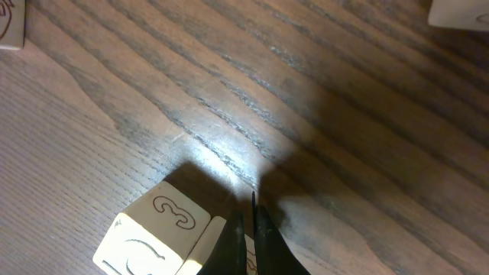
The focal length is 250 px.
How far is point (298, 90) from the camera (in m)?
0.10
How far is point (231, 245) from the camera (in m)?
0.07
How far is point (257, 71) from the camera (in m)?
0.10
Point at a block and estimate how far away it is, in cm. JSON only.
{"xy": [155, 231], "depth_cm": 9.1}
